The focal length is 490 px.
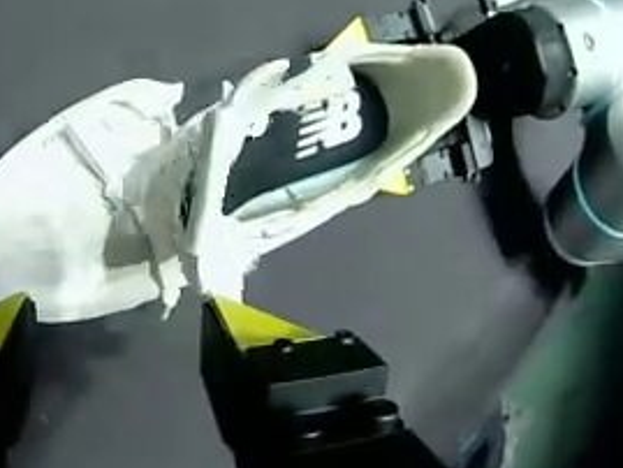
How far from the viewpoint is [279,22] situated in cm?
32.4

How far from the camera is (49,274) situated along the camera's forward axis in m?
0.190

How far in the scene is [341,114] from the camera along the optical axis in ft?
0.995

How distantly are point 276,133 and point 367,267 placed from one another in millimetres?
148

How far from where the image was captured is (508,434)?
579mm

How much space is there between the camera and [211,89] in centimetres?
29.1

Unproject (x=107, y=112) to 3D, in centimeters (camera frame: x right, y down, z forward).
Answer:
(-9.8, -5.8, 21.7)

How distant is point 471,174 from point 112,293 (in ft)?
0.815

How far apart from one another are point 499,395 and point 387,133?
389mm

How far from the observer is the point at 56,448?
239mm

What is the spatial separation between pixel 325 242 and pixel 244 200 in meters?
0.103

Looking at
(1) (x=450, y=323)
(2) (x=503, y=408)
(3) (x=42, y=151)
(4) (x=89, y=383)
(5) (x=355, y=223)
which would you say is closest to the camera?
(3) (x=42, y=151)

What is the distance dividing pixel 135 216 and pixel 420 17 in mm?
241

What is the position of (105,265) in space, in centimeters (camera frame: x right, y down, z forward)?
(-9.1, 1.6, 20.7)

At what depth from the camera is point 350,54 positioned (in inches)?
10.26

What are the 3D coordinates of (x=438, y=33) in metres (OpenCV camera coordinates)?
(0.100, -0.135, 0.330)

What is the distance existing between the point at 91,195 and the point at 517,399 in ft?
1.930

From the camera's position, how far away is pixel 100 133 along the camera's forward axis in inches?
8.33

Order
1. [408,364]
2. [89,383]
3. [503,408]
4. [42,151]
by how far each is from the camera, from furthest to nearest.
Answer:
[503,408], [408,364], [89,383], [42,151]

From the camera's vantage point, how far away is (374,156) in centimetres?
30.5

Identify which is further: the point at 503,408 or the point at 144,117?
the point at 503,408

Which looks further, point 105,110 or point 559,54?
point 559,54

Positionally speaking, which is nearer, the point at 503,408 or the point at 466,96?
the point at 466,96
